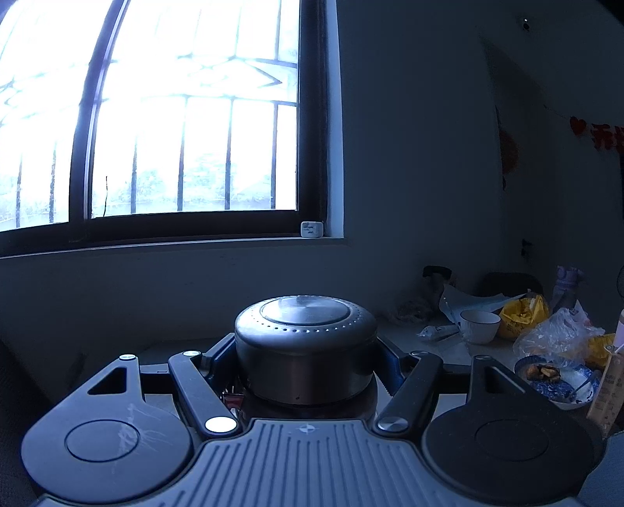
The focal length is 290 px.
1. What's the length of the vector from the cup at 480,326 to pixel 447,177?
23.2 inches
